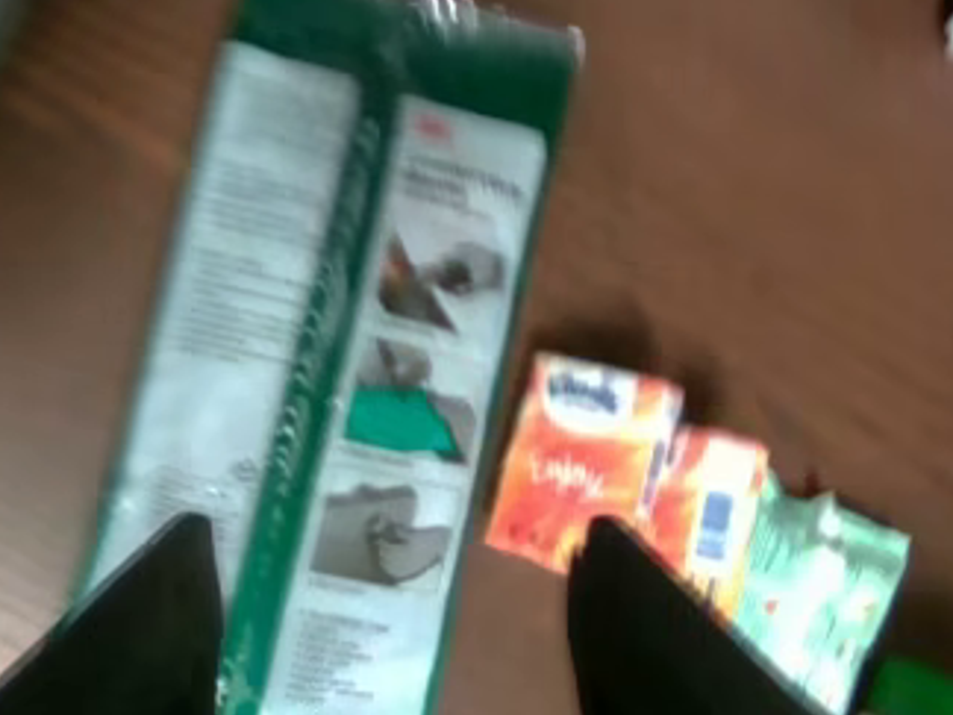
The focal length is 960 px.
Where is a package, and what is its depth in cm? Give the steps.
Position in the image: (389, 92)
Endpoints: (153, 324), (489, 409)
Size in pixels = √((489 - 153)² + (409 - 324)²) = 347 px
Real size ≈ 13.0 cm
Depth = focal length · real size / size in pixels = 960 · 13.0 / 347 = 36.0 cm
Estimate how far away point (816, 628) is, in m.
0.37
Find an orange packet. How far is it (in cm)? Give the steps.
Position in the image: (598, 416)
Endpoints: (554, 570), (611, 369)
Size in pixels = √((611 - 554)² + (570 - 369)²) = 209 px
Real size ≈ 7.6 cm
Depth = focal length · real size / size in pixels = 960 · 7.6 / 209 = 34.9 cm
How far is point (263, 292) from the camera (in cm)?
35.5
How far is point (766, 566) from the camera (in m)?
0.37
